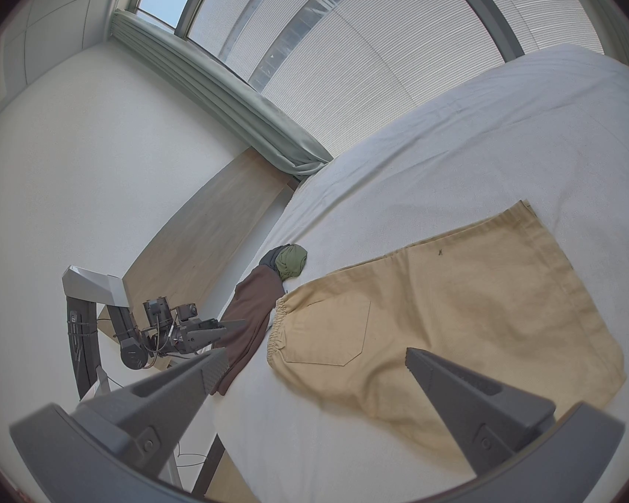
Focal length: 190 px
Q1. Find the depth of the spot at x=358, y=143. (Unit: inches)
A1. 42in

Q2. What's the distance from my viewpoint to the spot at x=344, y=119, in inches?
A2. 42in

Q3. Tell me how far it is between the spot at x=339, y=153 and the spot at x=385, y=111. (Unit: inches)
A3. 17in

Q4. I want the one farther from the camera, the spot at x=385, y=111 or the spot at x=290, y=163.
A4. the spot at x=290, y=163

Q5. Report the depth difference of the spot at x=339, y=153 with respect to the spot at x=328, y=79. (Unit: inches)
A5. 14in

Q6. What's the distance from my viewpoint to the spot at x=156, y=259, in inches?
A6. 30in

